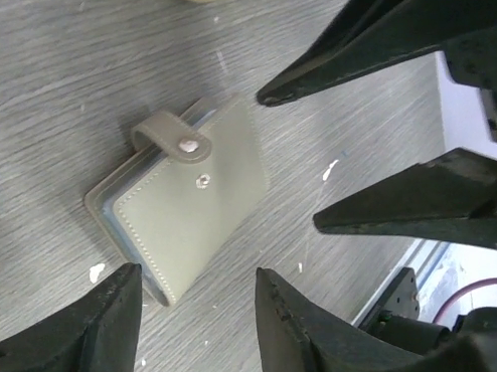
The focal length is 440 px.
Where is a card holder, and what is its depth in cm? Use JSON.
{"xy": [173, 202], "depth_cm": 22.0}
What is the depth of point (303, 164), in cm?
34.4
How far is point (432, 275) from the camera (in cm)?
55.3
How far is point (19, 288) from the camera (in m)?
0.20
